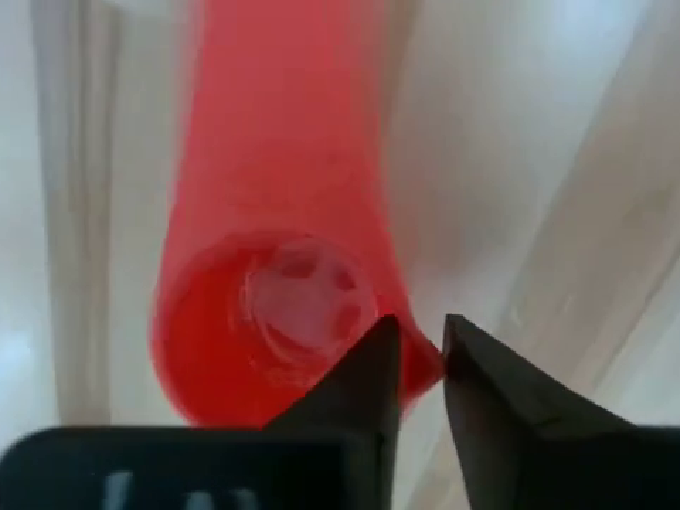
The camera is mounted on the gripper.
In camera coordinates, the point at (495, 29) has a depth of 9.4cm.
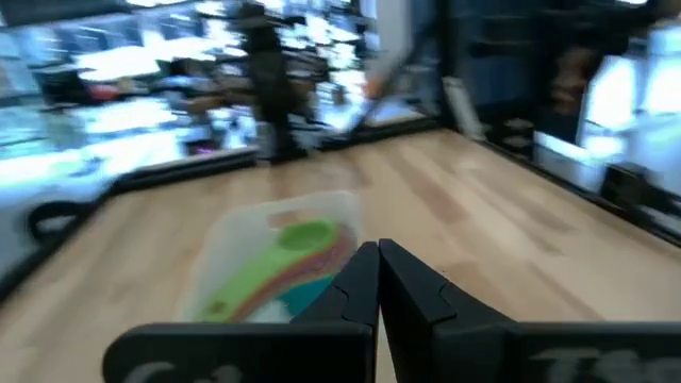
In camera coordinates, the point at (459, 120) has a depth of 78.5cm.
